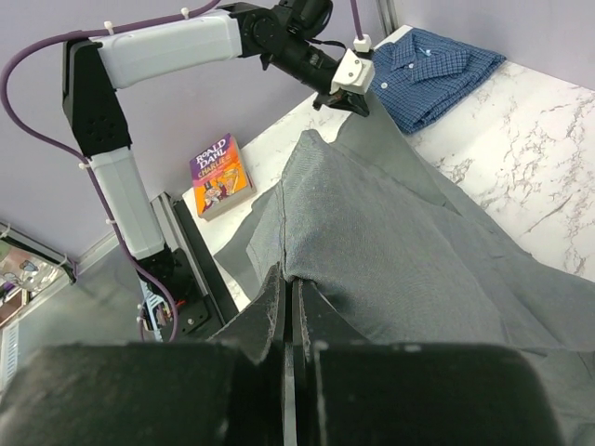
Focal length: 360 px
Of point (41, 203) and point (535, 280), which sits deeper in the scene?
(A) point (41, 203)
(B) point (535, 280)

(A) point (41, 203)

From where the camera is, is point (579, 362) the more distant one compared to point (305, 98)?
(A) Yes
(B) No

(B) No

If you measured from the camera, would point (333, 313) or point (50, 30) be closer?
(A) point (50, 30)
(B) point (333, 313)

(B) point (333, 313)

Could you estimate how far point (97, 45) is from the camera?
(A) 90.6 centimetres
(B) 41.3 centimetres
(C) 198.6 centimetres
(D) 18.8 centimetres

(B) 41.3 centimetres

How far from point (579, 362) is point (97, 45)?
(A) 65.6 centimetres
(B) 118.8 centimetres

(A) 65.6 centimetres

